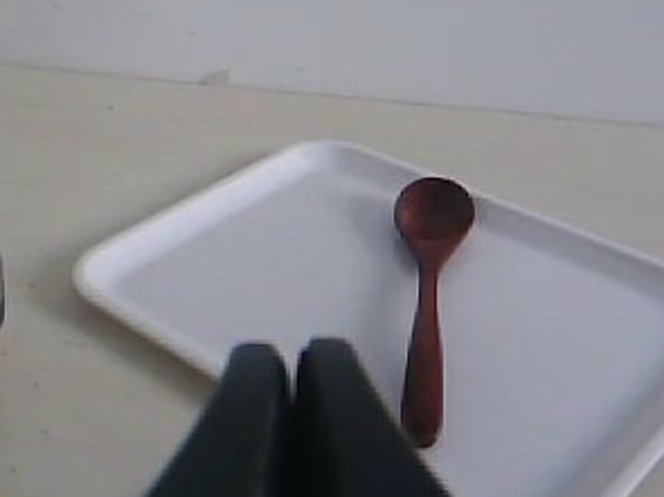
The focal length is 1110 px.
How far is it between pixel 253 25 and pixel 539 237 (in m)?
0.248

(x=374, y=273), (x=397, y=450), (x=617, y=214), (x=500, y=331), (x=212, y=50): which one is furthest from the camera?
(x=212, y=50)

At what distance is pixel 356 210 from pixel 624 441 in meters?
0.201

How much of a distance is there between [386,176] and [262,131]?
10.0cm

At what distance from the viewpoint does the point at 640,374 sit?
1.555 ft

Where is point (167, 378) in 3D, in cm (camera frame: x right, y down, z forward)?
(-6.8, 5.3, 46.6)

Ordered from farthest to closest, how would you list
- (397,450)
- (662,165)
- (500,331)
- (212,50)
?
(212,50) → (662,165) → (500,331) → (397,450)

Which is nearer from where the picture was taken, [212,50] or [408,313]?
[408,313]

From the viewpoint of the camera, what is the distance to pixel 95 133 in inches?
26.11

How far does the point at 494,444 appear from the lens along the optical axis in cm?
43.7

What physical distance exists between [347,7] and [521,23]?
106 millimetres

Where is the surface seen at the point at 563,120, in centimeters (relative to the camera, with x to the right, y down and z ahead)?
(14.3, -7.9, 68.7)

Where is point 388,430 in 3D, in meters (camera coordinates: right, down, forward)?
(0.005, 0.016, 0.098)

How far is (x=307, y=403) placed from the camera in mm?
102

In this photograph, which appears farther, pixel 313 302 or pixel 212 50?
pixel 212 50

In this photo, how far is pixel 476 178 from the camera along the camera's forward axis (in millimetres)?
619

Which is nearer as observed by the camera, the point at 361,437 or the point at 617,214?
the point at 361,437

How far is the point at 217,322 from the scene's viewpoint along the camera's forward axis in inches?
19.59

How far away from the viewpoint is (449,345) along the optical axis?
488 millimetres

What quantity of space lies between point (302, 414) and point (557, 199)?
517 mm

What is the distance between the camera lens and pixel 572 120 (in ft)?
2.253

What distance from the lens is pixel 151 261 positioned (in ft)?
1.769

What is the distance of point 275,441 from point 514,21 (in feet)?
1.950
